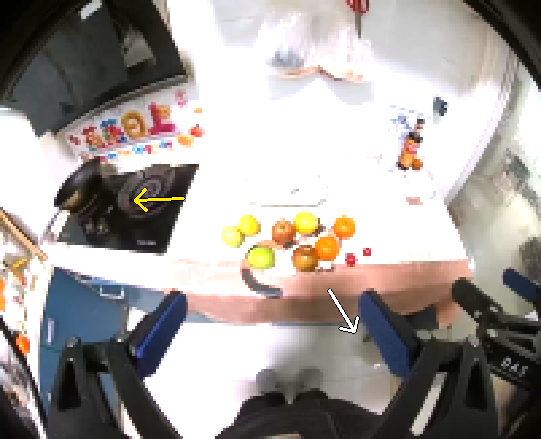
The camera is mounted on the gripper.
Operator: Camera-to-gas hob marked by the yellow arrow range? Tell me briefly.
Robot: Depth: 63.8 cm.
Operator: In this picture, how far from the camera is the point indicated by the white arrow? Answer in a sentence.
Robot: It's about 109.8 cm away.
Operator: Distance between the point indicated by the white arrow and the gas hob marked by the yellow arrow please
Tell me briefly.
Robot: roughly 133.1 cm
